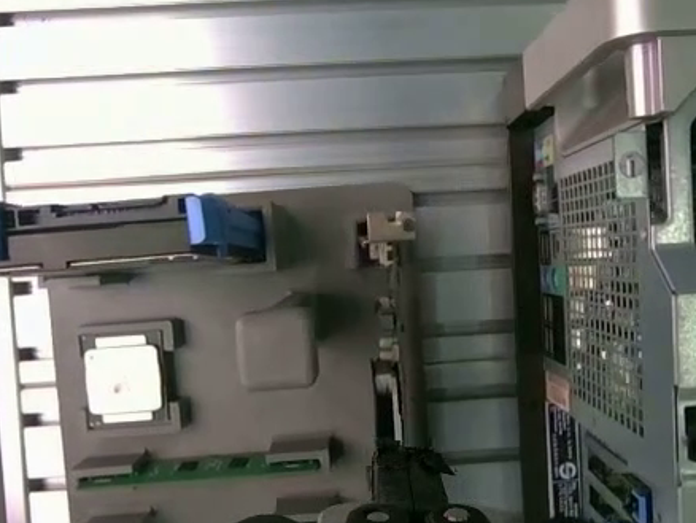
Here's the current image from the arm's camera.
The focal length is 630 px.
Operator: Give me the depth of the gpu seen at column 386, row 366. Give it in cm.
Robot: About 30.6 cm
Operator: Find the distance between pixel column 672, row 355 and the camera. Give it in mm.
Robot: About 210 mm
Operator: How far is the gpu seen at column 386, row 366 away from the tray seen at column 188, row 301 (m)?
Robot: About 0.135 m
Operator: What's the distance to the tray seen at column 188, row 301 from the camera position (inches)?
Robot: About 14.7 in
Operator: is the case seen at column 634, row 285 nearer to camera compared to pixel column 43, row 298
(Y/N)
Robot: Y
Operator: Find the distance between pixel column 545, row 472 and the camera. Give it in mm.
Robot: About 361 mm
